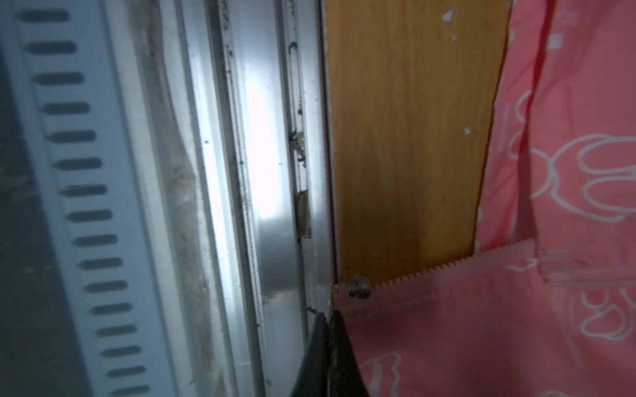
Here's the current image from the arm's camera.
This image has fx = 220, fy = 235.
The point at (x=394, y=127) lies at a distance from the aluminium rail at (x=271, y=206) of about 7.2 centimetres.
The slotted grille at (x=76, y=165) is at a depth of 9.8 centimetres.
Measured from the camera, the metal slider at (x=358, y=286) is 12.2 centimetres away.
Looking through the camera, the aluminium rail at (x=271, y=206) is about 11.3 centimetres away.
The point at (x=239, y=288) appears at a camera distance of 11.7 centimetres.
